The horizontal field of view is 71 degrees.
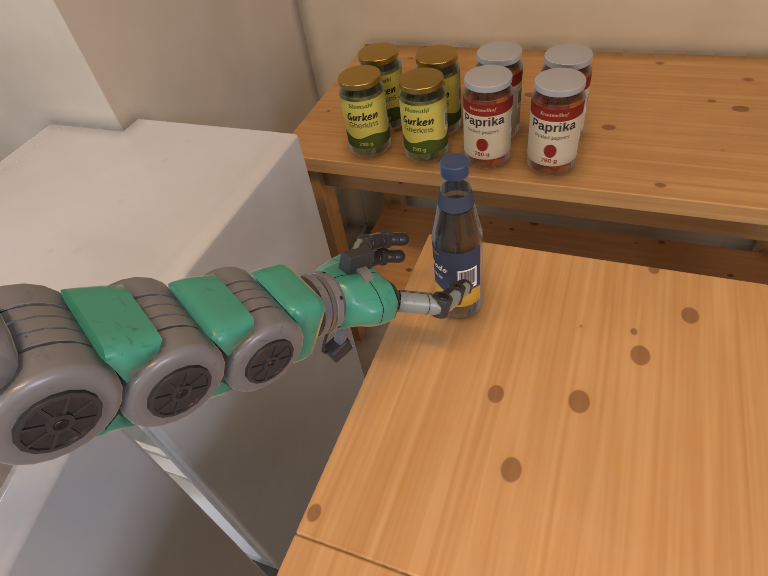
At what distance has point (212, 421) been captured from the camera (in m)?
0.861

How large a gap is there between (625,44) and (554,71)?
0.492m

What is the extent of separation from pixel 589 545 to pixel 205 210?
67.1 cm

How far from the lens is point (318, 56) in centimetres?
160.8

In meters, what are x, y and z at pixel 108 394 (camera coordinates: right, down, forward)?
(-0.167, 0.065, 0.329)

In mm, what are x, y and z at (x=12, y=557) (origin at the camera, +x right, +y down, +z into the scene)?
(-351, 254, 511)

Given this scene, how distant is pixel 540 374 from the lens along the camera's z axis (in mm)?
619

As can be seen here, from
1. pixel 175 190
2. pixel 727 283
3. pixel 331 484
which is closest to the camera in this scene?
pixel 331 484

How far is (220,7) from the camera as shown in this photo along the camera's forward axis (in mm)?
1226

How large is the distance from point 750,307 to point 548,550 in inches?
15.33

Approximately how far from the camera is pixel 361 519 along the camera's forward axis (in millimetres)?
534

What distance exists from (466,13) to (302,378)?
990 mm

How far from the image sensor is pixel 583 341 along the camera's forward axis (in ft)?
2.107

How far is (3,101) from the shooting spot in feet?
3.600

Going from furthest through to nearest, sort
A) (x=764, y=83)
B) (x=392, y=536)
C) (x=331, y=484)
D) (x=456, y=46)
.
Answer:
(x=456, y=46) → (x=764, y=83) → (x=331, y=484) → (x=392, y=536)

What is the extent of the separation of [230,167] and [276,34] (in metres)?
0.720

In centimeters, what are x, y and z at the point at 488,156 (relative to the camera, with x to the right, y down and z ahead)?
(20.0, -25.1, 103.5)

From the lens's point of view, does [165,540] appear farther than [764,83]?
No

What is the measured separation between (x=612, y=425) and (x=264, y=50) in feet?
4.133

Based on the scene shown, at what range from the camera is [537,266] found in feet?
2.404

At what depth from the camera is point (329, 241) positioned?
4.574 ft

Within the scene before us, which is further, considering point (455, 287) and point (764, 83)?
point (764, 83)

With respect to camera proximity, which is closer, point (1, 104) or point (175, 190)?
point (175, 190)
